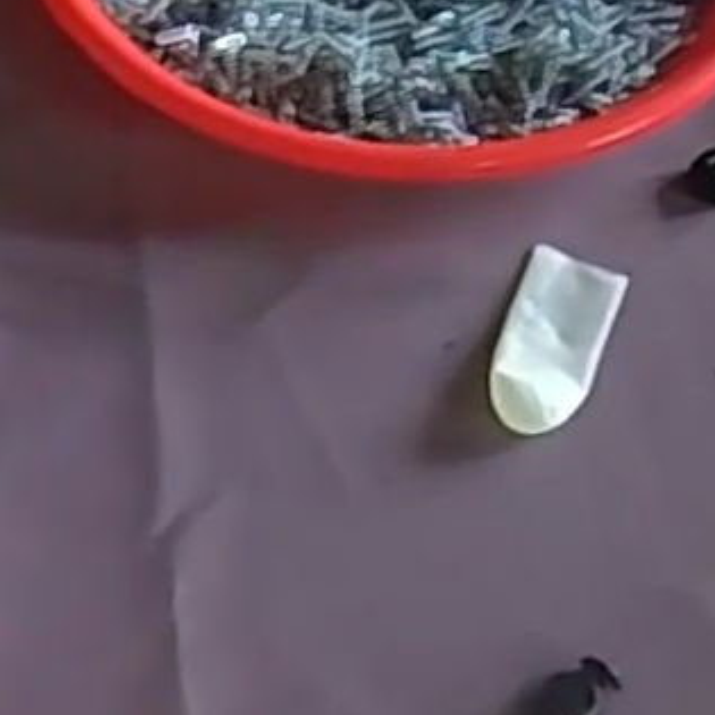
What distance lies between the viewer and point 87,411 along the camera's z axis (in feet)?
1.209

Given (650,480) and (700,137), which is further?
(700,137)

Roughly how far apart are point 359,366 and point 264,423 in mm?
30

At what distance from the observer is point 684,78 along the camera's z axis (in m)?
0.397

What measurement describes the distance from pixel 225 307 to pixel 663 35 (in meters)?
0.151

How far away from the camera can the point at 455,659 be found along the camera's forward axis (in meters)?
0.345

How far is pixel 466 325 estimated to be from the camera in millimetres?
388

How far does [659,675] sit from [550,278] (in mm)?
108

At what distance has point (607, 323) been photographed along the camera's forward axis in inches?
15.34

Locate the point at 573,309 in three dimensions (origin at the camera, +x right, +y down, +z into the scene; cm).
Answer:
(5.8, -1.3, 39.1)

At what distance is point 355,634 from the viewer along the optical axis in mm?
347

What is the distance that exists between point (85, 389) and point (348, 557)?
82 millimetres

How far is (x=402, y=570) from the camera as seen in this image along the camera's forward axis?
1.159 feet

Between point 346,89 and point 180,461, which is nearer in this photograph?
point 180,461

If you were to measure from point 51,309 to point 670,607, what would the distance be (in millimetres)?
175

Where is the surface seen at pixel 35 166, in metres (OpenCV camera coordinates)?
(-0.092, -0.054, 0.394)

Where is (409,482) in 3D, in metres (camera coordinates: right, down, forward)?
(0.013, 0.031, 0.366)

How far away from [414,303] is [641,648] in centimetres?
10.4

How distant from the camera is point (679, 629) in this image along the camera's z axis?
13.91 inches

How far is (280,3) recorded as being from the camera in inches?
16.37
